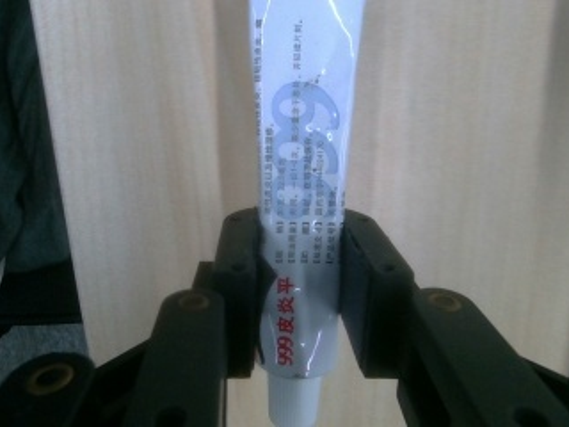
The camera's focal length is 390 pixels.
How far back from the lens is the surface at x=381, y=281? 0.072 meters
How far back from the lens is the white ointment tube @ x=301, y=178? 0.077 meters
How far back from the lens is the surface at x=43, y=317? 0.291 meters
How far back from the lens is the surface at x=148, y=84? 0.113 meters
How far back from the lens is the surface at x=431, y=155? 0.131 meters
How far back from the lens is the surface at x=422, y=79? 0.124 meters
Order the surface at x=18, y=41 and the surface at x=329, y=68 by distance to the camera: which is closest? the surface at x=329, y=68
